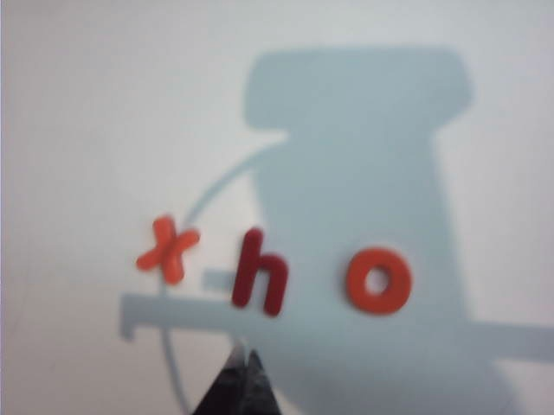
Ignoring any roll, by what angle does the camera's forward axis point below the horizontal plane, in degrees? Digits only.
79
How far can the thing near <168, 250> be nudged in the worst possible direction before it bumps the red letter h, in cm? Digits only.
1.9
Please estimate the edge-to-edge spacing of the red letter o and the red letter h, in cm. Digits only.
2.3
